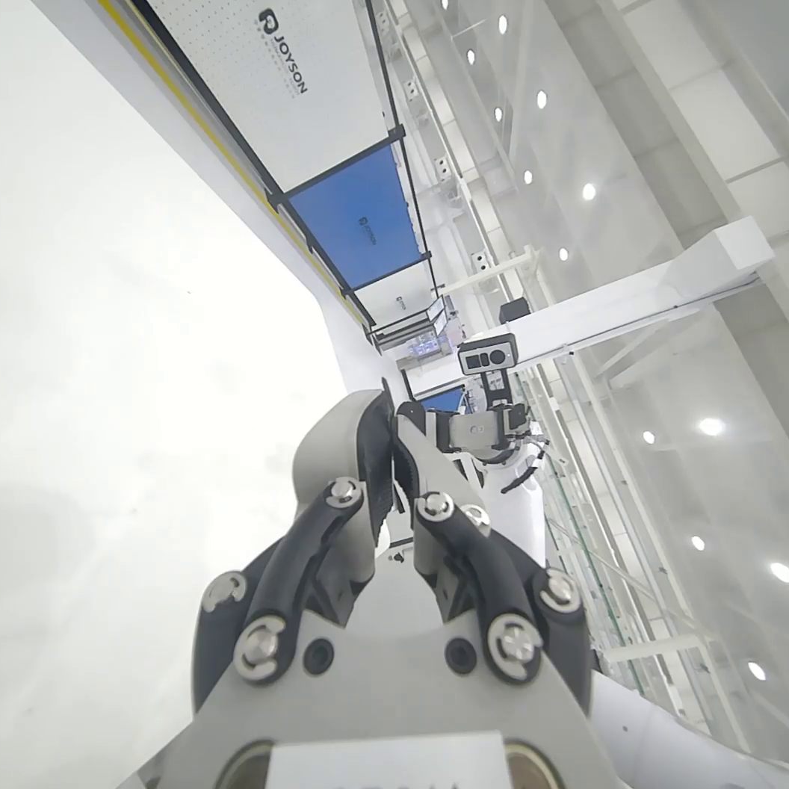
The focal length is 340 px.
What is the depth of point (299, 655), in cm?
6.2
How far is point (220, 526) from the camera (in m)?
0.299
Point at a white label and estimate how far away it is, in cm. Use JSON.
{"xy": [440, 760], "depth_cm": 5.0}
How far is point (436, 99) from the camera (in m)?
5.226
